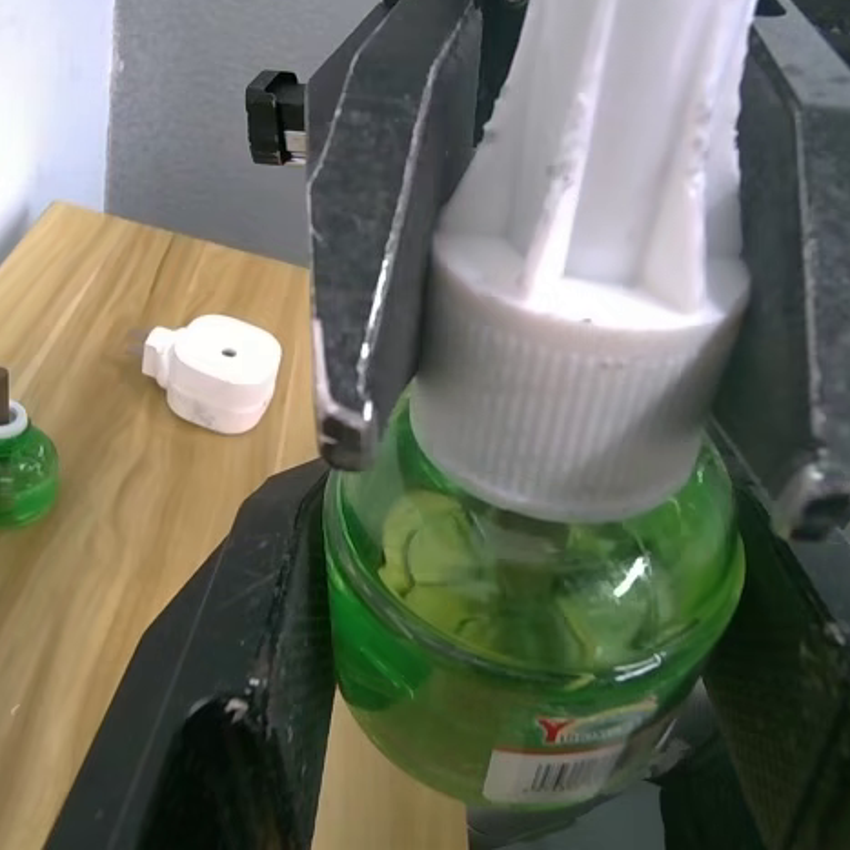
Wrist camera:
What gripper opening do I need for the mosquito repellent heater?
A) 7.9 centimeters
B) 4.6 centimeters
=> A) 7.9 centimeters
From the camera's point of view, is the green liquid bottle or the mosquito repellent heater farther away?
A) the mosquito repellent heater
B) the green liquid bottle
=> A) the mosquito repellent heater
